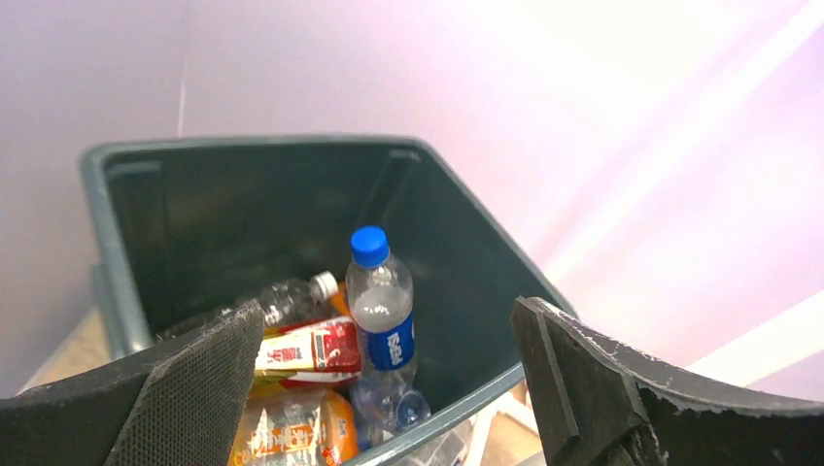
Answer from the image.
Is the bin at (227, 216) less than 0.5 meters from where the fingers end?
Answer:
Yep
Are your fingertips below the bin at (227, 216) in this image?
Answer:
Yep
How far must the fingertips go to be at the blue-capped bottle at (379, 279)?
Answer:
0.210 meters
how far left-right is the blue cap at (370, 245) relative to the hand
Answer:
Left: 0.030 meters
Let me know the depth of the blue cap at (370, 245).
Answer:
0.336 meters
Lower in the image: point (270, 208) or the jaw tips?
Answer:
The jaw tips
